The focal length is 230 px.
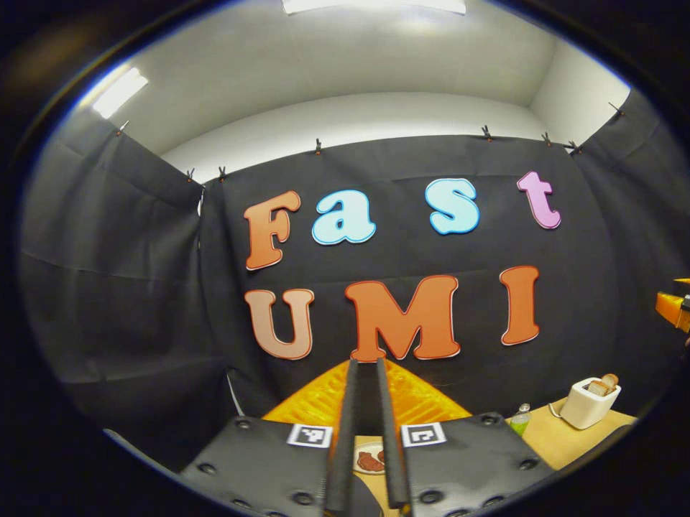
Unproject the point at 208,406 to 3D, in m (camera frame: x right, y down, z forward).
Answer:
(-0.653, 0.761, 0.704)

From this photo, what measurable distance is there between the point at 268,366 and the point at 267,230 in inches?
26.75

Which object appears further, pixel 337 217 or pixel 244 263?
pixel 244 263

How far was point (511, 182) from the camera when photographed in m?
0.611

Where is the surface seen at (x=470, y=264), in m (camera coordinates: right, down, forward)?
(0.379, 0.020, 0.621)

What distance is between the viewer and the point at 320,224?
857mm

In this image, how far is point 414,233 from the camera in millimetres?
708

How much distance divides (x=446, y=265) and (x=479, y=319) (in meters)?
0.219

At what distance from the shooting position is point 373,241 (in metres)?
0.761

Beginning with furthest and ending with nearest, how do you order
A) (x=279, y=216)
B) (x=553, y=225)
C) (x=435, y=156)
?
(x=279, y=216) > (x=435, y=156) > (x=553, y=225)

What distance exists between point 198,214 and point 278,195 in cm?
53.2

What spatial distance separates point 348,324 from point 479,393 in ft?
1.699

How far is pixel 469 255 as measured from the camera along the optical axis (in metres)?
0.626

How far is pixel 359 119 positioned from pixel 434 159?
0.521 meters

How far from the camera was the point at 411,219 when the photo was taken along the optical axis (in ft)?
2.367

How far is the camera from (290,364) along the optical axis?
806mm

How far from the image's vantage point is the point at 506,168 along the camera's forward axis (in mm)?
626

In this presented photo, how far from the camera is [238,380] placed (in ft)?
2.950

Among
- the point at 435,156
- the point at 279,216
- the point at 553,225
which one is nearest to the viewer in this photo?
the point at 553,225

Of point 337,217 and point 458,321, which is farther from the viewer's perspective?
point 337,217

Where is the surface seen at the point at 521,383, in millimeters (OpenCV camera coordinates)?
(549, 449, 457)

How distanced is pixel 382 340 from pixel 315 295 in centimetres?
29.5

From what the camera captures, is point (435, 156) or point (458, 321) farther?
point (435, 156)
